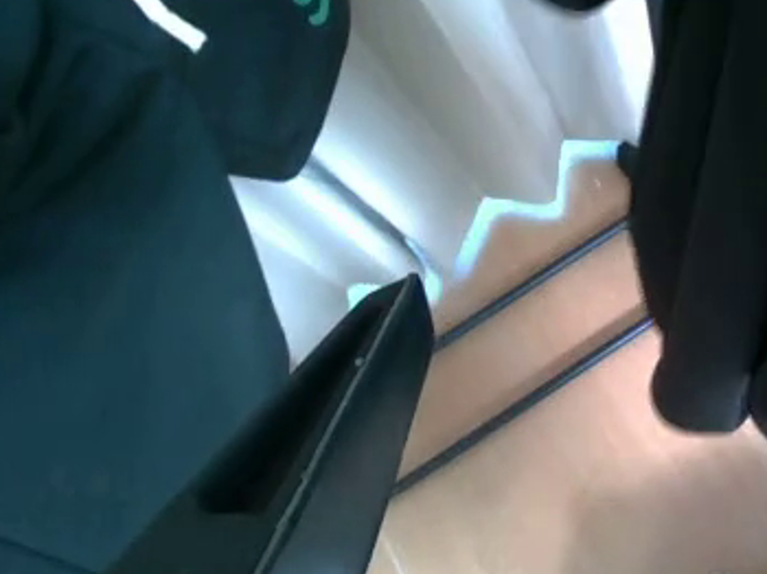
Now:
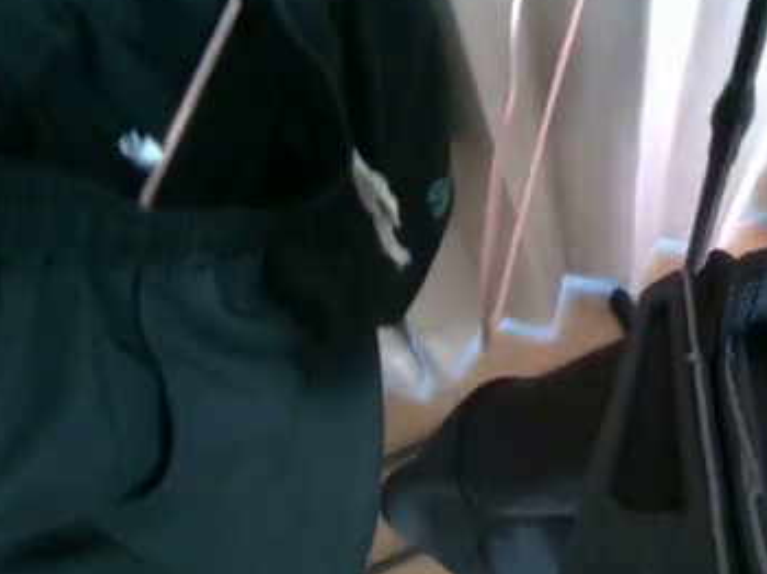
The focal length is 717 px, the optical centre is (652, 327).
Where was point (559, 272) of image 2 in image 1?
[555, 140]
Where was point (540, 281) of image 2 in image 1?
[522, 141]
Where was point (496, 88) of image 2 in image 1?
out of view
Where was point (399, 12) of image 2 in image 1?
out of view
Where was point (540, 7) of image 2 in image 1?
out of view
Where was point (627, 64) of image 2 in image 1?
out of view
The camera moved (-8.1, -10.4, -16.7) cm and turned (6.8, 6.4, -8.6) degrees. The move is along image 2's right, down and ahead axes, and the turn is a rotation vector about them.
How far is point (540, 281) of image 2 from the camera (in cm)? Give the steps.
Same point in image 1: (522, 141)
Lens distortion: small
With the camera's turn undone = (522, 141) rotated by (-6.8, -6.4, 8.6) degrees = (465, 203)
Parallax in y = 203 - 281 = -78 px
Pixels from centre = 203 - 327 = -124 px
Depth = (focal length * move down - pixels from centre * move ahead) / parallax = (717 * (-10.4) - (-124) * (-16.7)) / (-78) = (-7456.8 - 2070.8) / (-78) = -9527.6 / (-78) = 122.1 cm
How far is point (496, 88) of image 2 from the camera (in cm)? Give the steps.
Same point in image 1: out of view, so can't triangulate
Depth by eye: about 75.4 cm
